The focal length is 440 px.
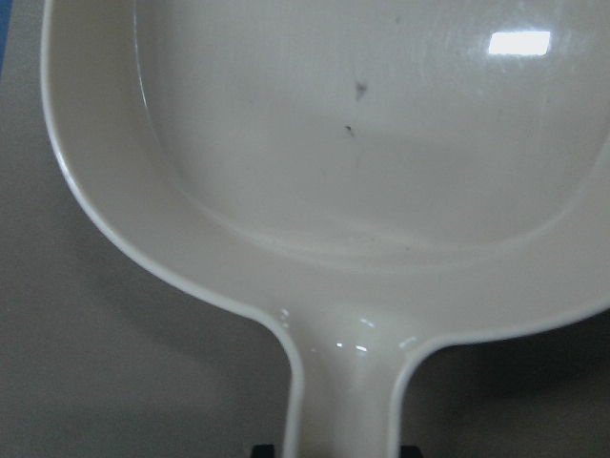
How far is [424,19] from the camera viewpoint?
18.0 centimetres

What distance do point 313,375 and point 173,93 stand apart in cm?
12.6

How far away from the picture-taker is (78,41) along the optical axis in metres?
0.17

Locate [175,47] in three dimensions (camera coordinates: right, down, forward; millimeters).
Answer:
(-54, -77, 185)

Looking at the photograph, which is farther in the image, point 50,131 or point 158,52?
point 158,52

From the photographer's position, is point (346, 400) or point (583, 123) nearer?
point (346, 400)

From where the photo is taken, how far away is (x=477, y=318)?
146 mm

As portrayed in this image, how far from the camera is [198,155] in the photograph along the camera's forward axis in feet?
0.60

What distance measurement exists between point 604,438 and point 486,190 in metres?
0.11

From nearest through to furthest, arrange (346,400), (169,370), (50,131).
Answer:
(346,400) → (50,131) → (169,370)

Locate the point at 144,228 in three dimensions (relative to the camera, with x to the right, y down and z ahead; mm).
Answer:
(-59, -1, 162)

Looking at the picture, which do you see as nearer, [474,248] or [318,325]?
[318,325]

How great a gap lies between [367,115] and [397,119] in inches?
0.49

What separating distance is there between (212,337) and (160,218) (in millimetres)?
53

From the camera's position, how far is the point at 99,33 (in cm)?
17.9

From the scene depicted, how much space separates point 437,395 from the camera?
178 millimetres

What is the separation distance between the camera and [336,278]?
0.550ft

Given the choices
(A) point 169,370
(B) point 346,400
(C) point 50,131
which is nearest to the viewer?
(B) point 346,400

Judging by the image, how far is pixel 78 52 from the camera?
0.569 ft

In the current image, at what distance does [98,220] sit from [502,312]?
0.14 metres

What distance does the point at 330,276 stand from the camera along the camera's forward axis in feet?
0.55

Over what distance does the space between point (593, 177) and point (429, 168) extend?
0.06 metres

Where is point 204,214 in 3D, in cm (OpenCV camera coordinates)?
(-4.1, -0.7, 18.2)
